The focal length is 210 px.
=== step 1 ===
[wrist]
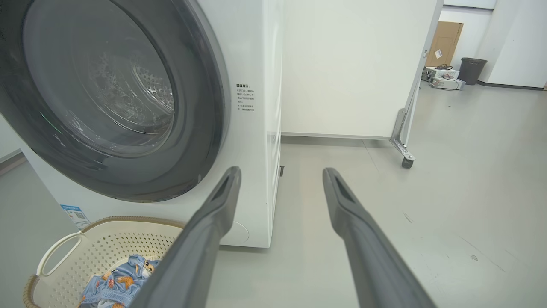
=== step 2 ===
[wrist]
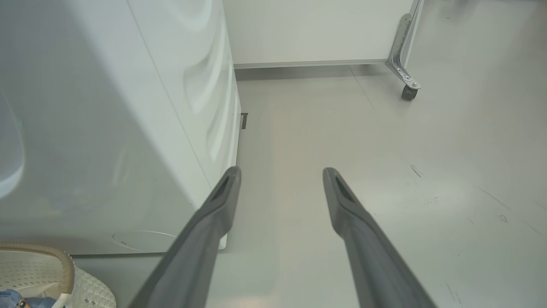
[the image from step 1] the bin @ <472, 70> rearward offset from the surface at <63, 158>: 191.9 centimeters
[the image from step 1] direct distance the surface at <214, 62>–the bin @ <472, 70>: 315.8 centimeters
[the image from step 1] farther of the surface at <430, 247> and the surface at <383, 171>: The surface at <383, 171>
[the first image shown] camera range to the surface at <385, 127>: 98.7 centimeters
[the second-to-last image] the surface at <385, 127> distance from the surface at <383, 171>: 22.6 centimeters
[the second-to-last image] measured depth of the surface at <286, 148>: 105.9 centimeters
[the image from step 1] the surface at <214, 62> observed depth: 27.7 centimeters
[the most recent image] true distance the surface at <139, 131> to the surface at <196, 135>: 10.1 centimeters
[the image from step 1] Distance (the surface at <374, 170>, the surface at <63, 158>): 96.7 centimeters
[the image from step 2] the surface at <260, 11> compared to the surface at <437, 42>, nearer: The surface at <260, 11>
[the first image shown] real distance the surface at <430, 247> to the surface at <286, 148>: 66.9 centimeters
